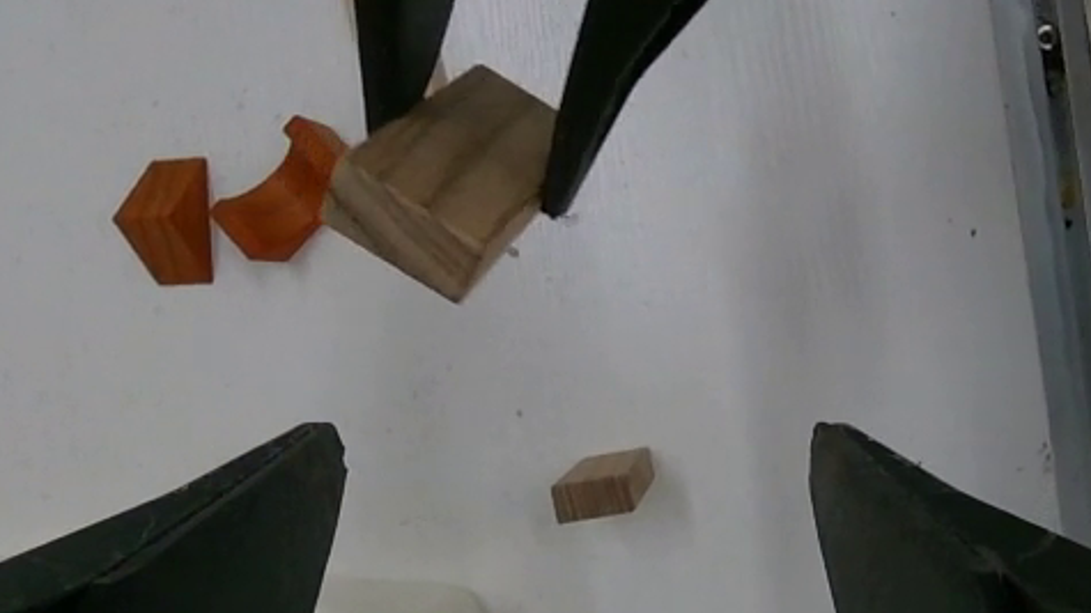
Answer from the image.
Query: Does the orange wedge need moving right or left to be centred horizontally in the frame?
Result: Right.
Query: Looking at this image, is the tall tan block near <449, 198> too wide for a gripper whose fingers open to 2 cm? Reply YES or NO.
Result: YES.
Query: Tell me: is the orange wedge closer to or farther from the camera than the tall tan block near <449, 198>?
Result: Farther.
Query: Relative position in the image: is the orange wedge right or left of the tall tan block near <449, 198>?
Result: Left.
